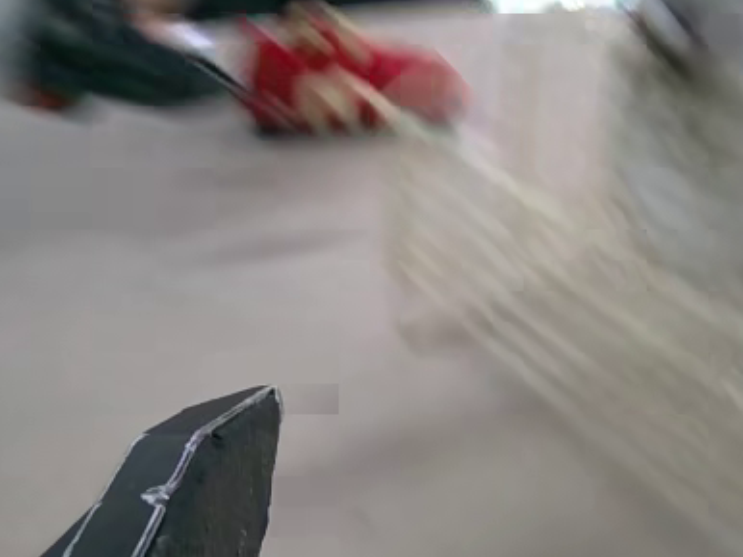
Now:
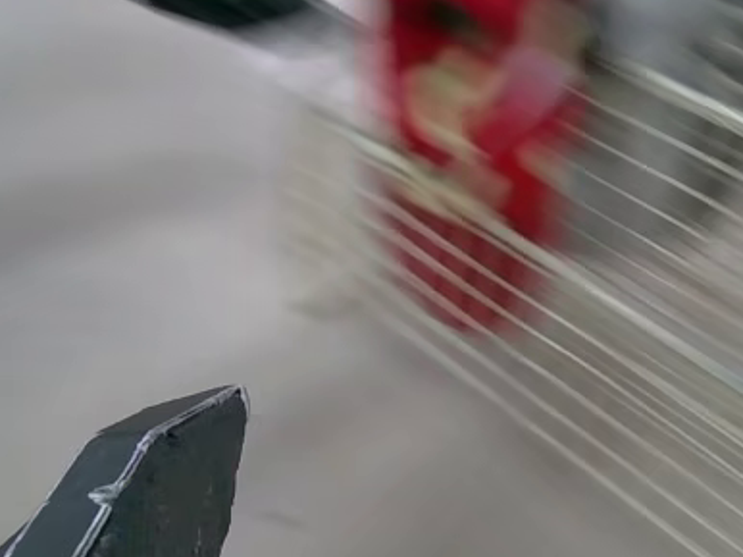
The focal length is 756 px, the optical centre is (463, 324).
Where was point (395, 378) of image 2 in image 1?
[497, 412]
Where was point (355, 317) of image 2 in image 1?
[463, 351]
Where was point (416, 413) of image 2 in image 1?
[515, 447]
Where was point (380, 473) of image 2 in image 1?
[472, 501]
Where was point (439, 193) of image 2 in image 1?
moved
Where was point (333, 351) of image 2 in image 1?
[439, 382]
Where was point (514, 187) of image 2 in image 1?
moved
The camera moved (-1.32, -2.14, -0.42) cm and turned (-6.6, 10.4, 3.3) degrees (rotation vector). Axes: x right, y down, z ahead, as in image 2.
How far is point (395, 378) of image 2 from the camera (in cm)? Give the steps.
Match in image 1: (497, 412)
Lens distortion: small
Without the rotation = (497, 412) rotated by (6.6, -10.4, -3.3) degrees = (362, 327)
Parallax in y = 327 - 378 = -51 px
Pixels from centre = 327 - 324 = 3 px
Depth = (focal length * move down - pixels from centre * move ahead) / parallax = (756 * (-2.14) - 3 * (-0.42)) / (-51) = (-1617.84 - (-1.26)) / (-51) = -1616.58 / (-51) = 31.7 cm
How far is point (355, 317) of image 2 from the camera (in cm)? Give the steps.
Match in image 1: (463, 351)
Lens distortion: small
Without the rotation = (463, 351) rotated by (6.6, -10.4, -3.3) degrees = (323, 267)
Parallax in y = 267 - 317 = -50 px
Pixels from centre = 267 - 324 = -57 px
Depth = (focal length * move down - pixels from centre * move ahead) / parallax = (756 * (-2.14) - (-57) * (-0.42)) / (-50) = (-1617.84 - 23.94) / (-50) = -1641.78 / (-50) = 32.8 cm
